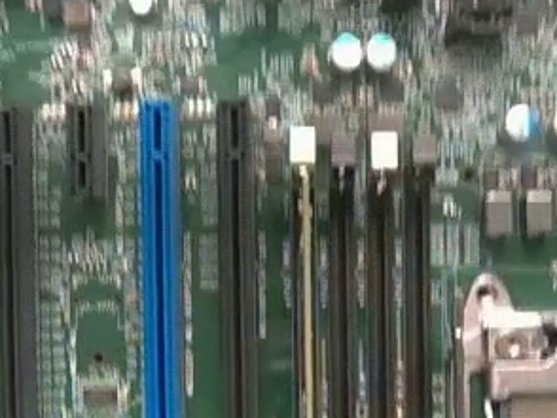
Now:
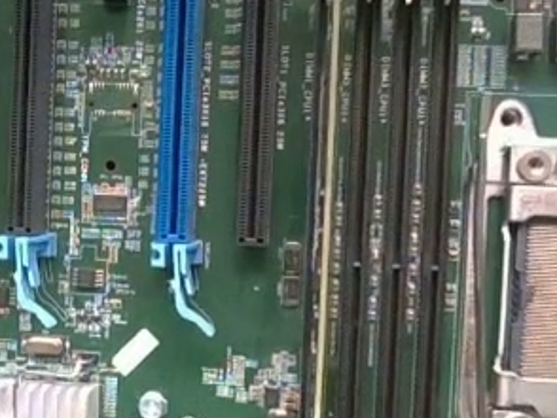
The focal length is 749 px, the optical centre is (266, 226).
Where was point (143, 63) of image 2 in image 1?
[124, 257]
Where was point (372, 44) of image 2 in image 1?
[346, 231]
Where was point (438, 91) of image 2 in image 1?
[414, 275]
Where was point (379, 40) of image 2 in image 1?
[353, 225]
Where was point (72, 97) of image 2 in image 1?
[57, 293]
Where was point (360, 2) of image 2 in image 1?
[333, 191]
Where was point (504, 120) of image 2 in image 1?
[481, 295]
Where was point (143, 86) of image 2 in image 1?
[125, 279]
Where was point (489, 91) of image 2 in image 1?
[464, 269]
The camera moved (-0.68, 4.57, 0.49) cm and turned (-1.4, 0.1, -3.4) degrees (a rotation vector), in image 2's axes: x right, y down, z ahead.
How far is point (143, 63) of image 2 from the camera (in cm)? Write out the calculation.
Match in image 1: (124, 257)
Lens distortion: small
Corrected for the turn = (124, 257) rotated by (1.4, -0.1, 3.4) degrees = (122, 230)
Shift in y = 230 - 63 = 167 px
Pixels from centre = 230 - 226 = 4 px
Depth = (focal length × move down - pixels from centre × move ahead) / shift = (749 × 4.57 - 4 × 0.49) / 167 = (3422.93 - 1.96) / 167 = 3420.97 / 167 = 20.5 cm
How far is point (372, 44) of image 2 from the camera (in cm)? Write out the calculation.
Match in image 1: (346, 231)
Lens distortion: small
Corrected for the turn = (346, 231) rotated by (1.4, -0.1, 3.4) degrees = (345, 217)
Shift in y = 217 - 44 = 173 px
Pixels from centre = 217 - 226 = -9 px
Depth = (focal length × move down - pixels from centre × move ahead) / shift = (749 × 4.57 - (-9) × 0.49) / 173 = (3422.93 - (-4.41)) / 173 = 3427.34 / 173 = 19.8 cm
